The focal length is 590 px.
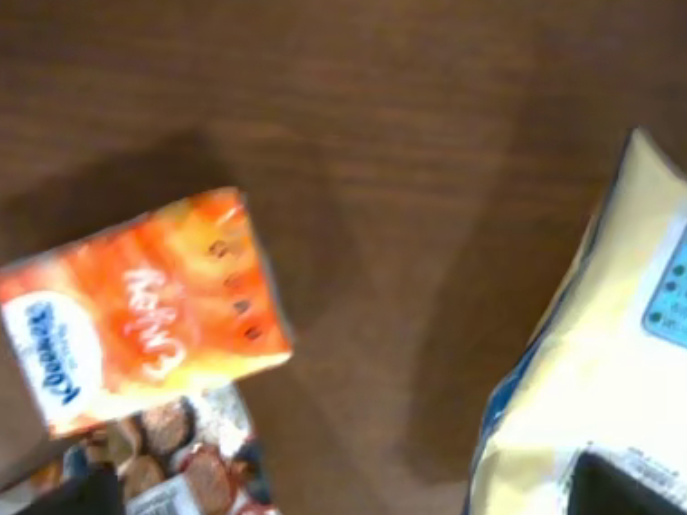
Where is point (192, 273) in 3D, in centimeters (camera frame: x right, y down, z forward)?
(-4.2, 0.5, 16.4)

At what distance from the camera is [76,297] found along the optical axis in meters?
0.16

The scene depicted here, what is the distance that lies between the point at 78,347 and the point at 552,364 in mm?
131

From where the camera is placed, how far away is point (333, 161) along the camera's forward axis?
0.19m

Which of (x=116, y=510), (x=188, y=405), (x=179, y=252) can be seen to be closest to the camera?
(x=116, y=510)

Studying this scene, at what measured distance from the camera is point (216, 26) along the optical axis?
18.7 centimetres

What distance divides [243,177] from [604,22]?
12.5cm

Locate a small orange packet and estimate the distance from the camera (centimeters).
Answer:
(141, 308), 16.3 centimeters

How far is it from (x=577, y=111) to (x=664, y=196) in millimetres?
46

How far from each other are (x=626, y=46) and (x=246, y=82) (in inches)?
4.76

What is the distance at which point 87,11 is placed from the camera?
186 millimetres

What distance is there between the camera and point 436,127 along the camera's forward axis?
18.9 centimetres

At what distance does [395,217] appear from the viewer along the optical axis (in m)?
0.19

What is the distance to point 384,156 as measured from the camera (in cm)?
19.0

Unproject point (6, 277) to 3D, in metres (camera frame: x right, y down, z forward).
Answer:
(-0.095, 0.006, 0.165)

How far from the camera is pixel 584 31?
187 millimetres

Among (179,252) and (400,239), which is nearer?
(179,252)
